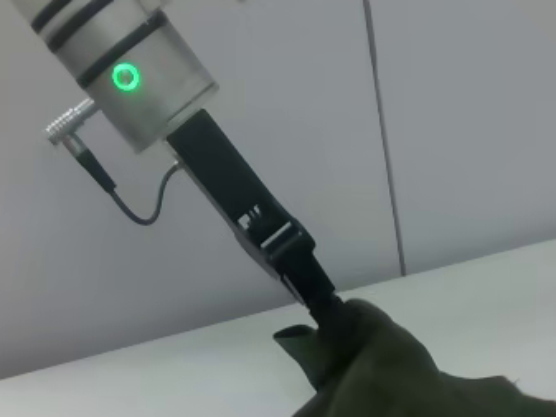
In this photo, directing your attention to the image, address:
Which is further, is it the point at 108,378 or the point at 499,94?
the point at 499,94

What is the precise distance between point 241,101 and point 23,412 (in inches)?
11.72

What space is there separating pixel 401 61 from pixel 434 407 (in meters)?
0.374

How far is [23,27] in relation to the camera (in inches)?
30.27

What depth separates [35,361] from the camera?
817mm

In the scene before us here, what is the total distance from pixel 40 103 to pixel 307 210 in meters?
0.232

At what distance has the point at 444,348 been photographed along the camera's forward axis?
669 mm

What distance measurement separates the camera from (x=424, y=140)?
85.2 centimetres

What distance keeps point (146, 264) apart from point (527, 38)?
1.216 feet

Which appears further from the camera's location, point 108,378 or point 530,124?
point 530,124

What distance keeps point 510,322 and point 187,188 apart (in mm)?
284

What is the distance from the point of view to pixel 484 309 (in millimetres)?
731

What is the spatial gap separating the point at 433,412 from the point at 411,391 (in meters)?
0.019

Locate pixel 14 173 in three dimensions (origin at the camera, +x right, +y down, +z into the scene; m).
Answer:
(-0.207, -0.027, 0.789)

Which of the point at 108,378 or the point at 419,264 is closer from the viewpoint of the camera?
the point at 108,378

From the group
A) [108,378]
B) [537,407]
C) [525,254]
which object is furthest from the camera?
[525,254]

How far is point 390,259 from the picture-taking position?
0.865 m

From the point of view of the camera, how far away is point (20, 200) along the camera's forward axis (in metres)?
0.794

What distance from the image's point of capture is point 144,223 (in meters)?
0.816

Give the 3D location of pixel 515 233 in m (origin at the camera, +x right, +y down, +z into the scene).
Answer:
(0.210, 0.022, 0.884)

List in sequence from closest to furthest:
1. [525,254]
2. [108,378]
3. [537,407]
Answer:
[537,407]
[108,378]
[525,254]

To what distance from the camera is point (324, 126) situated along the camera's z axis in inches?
32.75

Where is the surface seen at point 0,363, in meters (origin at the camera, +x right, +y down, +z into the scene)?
(-0.226, 0.127, 0.814)
